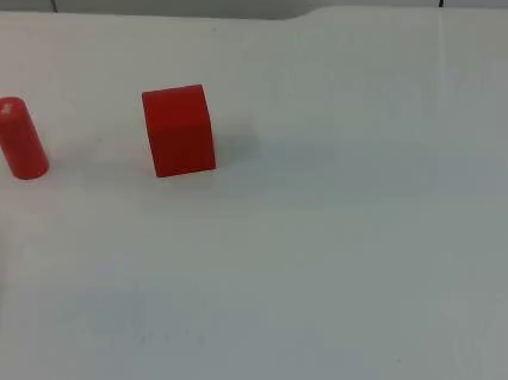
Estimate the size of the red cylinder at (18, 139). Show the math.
Real size: about 6.4 cm
Edges: (1, 99), (35, 176)
Size in the image = sqrt((35 - 1)^2 + (176 - 99)^2) = 84 px
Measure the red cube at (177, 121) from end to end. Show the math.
Real size: about 6.4 cm
Edges: (172, 89), (186, 172)
Size in the image = sqrt((186 - 172)^2 + (172 - 89)^2) = 84 px
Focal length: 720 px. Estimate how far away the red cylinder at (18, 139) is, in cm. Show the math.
Distance = focal length * real size / size in the image = 720 * 6.4 / 84 = 54.9 cm
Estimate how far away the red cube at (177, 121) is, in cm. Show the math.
Distance = focal length * real size / size in the image = 720 * 6.4 / 84 = 54.9 cm
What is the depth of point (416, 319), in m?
0.478
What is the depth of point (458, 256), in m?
0.514
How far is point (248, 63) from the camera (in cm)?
67.8
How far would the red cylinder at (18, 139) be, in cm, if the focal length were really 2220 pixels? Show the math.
Distance = focal length * real size / size in the image = 2220 * 6.4 / 84 = 169.1 cm
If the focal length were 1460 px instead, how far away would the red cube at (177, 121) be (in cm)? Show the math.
Distance = focal length * real size / size in the image = 1460 * 6.4 / 84 = 111.2 cm
